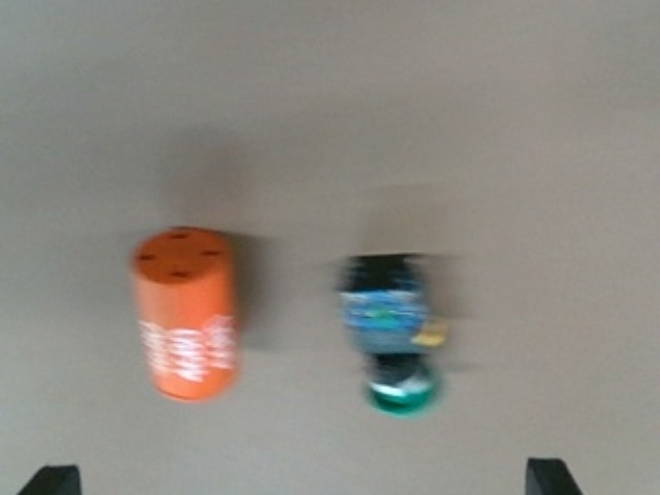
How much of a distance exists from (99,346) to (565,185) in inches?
11.00

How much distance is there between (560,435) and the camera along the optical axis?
0.415 m

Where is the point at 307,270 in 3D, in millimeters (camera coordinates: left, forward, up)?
(11, 382, -11)

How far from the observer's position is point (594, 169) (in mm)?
314

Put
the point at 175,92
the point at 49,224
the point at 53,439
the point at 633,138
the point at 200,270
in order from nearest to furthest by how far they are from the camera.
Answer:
the point at 633,138, the point at 175,92, the point at 200,270, the point at 49,224, the point at 53,439

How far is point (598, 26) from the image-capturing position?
278 millimetres

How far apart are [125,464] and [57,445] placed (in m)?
0.047

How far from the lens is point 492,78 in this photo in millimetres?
299

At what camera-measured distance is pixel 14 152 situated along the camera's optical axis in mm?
373

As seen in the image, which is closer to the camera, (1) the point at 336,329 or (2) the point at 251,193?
(2) the point at 251,193

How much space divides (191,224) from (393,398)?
0.133m

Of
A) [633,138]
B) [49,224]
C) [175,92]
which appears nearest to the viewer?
[633,138]

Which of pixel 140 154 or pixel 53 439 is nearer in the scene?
pixel 140 154

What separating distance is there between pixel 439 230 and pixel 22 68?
20.5cm

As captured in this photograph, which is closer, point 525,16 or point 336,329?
point 525,16

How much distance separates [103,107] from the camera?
34.6 centimetres

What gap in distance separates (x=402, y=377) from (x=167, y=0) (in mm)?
205

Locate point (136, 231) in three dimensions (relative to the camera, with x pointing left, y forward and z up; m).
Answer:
(0.098, 0.388, 0.008)

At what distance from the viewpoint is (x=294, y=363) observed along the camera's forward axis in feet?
1.389

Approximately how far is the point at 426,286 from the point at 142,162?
0.150m

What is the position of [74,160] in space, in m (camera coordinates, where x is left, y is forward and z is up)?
(0.124, 0.368, 0.043)

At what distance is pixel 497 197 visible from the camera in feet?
1.093

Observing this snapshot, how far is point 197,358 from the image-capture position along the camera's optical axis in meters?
0.376
